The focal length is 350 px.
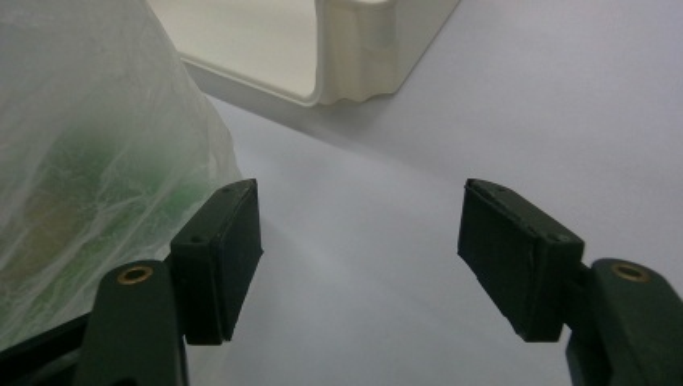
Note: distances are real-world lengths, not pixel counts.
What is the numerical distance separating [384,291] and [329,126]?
11.0 cm

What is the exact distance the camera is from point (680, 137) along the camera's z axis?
0.183 m

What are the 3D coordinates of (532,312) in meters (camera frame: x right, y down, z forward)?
(0.040, 0.025, 0.073)

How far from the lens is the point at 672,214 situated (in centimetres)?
16.5

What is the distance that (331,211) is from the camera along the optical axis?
7.64 inches

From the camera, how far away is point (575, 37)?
9.03 inches

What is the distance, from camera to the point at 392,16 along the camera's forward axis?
158 mm

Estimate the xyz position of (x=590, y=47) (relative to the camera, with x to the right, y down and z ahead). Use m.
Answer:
(0.160, -0.094, 0.223)

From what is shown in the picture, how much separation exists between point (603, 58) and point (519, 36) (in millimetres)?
52

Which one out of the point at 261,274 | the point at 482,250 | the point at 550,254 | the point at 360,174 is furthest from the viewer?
the point at 360,174

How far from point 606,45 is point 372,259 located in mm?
205

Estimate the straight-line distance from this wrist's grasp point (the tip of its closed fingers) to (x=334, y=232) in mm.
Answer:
78

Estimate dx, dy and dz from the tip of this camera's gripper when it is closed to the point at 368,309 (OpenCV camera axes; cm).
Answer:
(0.4, 4.9, 5.3)

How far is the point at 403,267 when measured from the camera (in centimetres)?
17.2

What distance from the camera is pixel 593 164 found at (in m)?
0.183

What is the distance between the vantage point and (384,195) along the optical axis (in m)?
0.194

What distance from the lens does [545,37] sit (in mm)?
233

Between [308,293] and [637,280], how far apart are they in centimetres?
13.5

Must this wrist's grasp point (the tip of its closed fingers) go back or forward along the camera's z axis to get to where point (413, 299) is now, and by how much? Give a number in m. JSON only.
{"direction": "forward", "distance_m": 0.052}

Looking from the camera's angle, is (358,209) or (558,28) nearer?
(358,209)

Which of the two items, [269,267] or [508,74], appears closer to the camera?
[269,267]

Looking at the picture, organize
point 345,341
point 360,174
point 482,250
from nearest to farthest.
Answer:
point 482,250, point 345,341, point 360,174

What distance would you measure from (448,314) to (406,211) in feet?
0.181

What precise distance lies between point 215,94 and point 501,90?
19.6cm

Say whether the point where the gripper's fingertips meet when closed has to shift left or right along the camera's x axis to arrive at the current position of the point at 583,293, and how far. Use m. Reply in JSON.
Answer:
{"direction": "right", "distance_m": 0.038}

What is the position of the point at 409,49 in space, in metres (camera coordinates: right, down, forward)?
(0.042, -0.086, 0.210)
